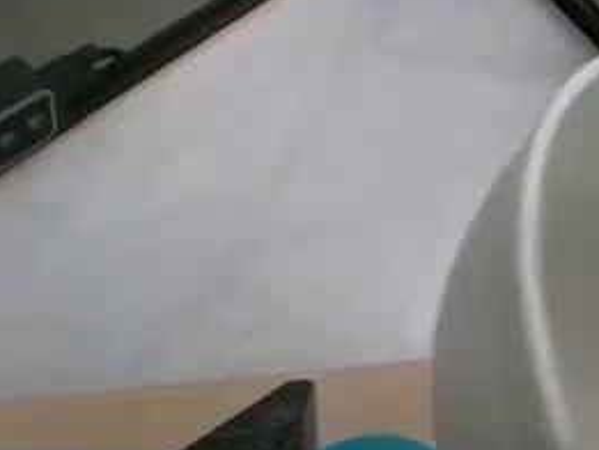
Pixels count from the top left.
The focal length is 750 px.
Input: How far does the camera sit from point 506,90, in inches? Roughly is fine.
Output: 24 in
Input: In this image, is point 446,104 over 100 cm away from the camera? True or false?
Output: False
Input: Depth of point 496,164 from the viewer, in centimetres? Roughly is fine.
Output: 57 cm
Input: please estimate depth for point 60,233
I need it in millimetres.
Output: 448 mm
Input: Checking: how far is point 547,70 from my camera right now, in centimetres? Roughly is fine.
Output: 63 cm
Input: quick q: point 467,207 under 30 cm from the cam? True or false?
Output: False
